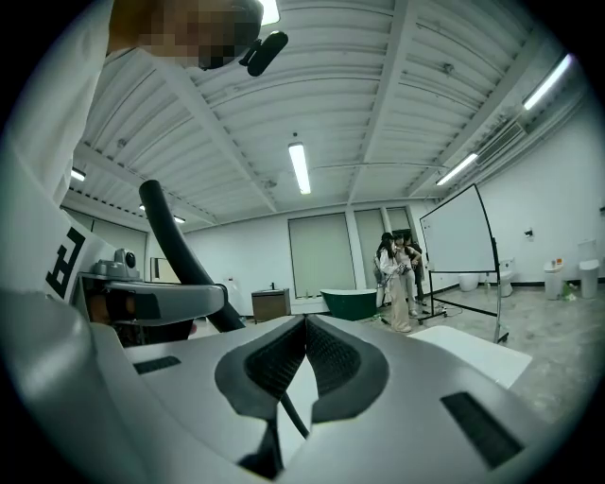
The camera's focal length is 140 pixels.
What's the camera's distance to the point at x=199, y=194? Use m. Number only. 3.95
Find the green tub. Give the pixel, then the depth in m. x=352, y=302, 3.75 metres
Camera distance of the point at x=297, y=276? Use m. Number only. 5.12
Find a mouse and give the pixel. No mouse in view
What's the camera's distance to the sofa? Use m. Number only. Can't see any sofa
